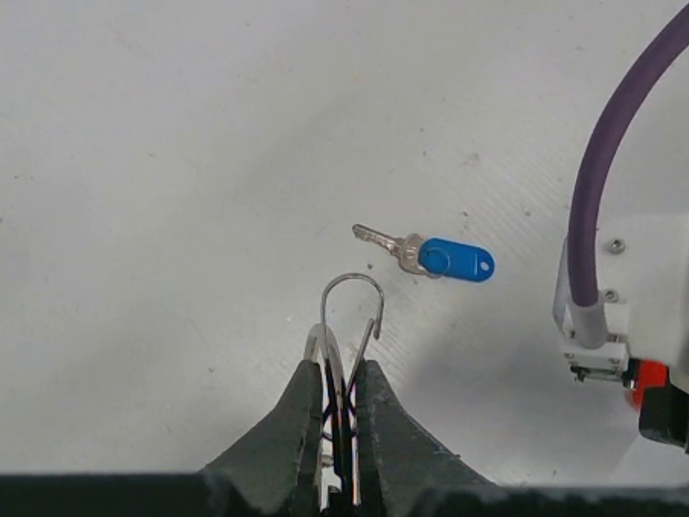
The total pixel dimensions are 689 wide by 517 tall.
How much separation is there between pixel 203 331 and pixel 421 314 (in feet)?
0.418

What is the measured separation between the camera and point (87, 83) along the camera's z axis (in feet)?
1.206

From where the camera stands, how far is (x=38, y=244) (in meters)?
0.333

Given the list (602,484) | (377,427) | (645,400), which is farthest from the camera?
(602,484)

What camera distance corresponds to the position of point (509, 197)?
0.391m

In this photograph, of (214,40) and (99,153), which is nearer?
(99,153)

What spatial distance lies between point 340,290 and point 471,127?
145mm

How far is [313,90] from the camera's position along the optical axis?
0.392 metres

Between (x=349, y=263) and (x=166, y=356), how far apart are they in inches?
4.64

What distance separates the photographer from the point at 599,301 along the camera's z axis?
192 millimetres

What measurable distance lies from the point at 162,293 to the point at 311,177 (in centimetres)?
11.4

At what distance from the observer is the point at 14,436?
301 mm

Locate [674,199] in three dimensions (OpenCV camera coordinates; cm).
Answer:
(22.8, -4.1, 41.2)

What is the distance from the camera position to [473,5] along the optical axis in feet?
1.424

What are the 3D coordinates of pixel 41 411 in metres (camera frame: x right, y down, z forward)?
(-0.158, 0.080, 0.307)

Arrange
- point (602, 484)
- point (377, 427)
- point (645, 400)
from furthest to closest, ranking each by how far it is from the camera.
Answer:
point (602, 484) > point (645, 400) > point (377, 427)

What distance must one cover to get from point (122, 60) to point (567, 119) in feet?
0.969

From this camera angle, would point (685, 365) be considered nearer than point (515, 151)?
Yes

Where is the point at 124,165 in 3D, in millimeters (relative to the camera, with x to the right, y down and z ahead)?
(-130, -54, 355)

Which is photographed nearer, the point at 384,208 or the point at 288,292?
the point at 288,292

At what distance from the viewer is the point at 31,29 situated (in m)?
0.372

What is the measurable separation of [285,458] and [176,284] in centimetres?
27.1

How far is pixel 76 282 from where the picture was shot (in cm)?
33.0
